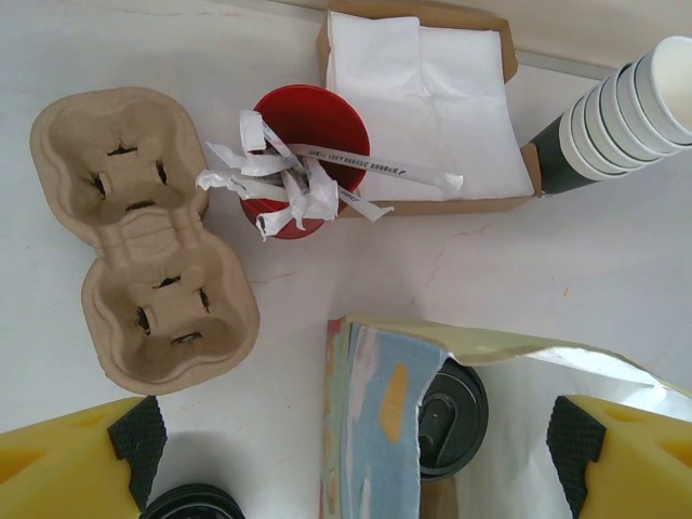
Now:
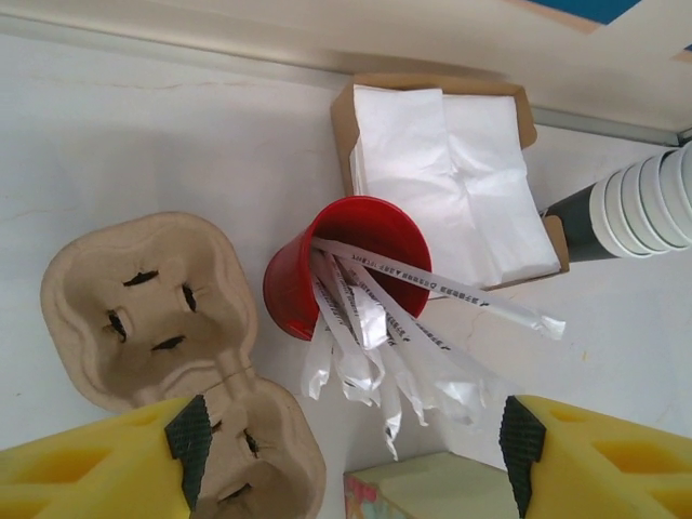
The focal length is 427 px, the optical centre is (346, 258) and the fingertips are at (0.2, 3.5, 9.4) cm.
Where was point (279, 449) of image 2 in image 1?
[220, 297]
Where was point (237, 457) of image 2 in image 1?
[190, 308]
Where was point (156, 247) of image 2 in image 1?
[129, 118]
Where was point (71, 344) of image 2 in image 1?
[51, 176]
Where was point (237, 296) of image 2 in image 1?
[193, 163]
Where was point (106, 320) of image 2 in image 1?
[87, 175]
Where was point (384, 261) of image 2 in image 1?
[333, 152]
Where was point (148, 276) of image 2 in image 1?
[128, 150]
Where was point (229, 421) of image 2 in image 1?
[187, 278]
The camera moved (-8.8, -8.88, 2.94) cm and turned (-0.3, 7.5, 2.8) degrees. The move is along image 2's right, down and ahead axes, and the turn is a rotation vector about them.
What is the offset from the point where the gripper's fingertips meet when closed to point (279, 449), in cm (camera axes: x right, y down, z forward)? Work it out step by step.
Same point in image 1: (220, 297)
Lens distortion: small
With the camera's turn undone = (220, 297) rotated by (0.3, -7.5, -2.8) degrees = (159, 304)
Shift in y = 304 - 449 = -145 px
Pixels from centre = 304 - 258 = 46 px
Depth = (focal length · move down - pixels from centre · move ahead) / shift = (427 · (-8.88) - 46 · 2.94) / (-145) = (-3791.76 - 135.24) / (-145) = -3927 / (-145) = 27.1 cm
Right of the camera = (x - centre x) · depth / focal length = (279 - 346) · 27.1 / 427 = -4.3 cm
Down from the camera = (y - centre y) · depth / focal length = (449 - 258) · 27.1 / 427 = 12.1 cm
From the fingertips = (right, down, depth) - fingertips = (-4.3, 12.1, 27.1) - (0.2, 3.5, 9.4) = (-4.5, 8.6, 17.7) cm
Would closing now pinch that exact spot? no
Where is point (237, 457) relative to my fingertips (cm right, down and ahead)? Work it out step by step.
Same point in image 1: (190, 308)
Lens distortion: small
With the camera's turn undone = (190, 308) rotated by (0.3, -7.5, -2.8) degrees = (126, 318)
Shift in y = 318 - 457 = -139 px
Pixels from centre = 318 - 258 = 60 px
Depth = (focal length · move down - pixels from centre · move ahead) / shift = (427 · (-8.88) - 60 · 2.94) / (-139) = (-3791.76 - 176.4) / (-139) = -3968.16 / (-139) = 28.5 cm
Right of the camera ≈ -7.4 cm
Down from the camera ≈ 13.5 cm
From the fingertips = (right, down, depth) - fingertips = (-7.4, 13.5, 28.5) - (0.2, 3.5, 9.4) = (-7.6, 10.0, 19.1) cm
Would closing now pinch that exact spot? no
